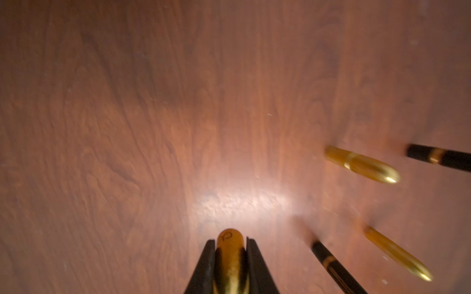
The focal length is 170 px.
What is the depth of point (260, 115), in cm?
19.1
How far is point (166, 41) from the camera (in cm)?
15.7
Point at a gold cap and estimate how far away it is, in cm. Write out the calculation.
Pixel: (230, 256)
Opposite edges: (214, 261), (248, 261)
Span in the image = 248 − 214 = 34 px
Actual span ≈ 1.5 cm
Depth = focal length × actual span ÷ span in the image = 170 × 1.5 ÷ 34 = 7.5 cm
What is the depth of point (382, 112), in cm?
21.8
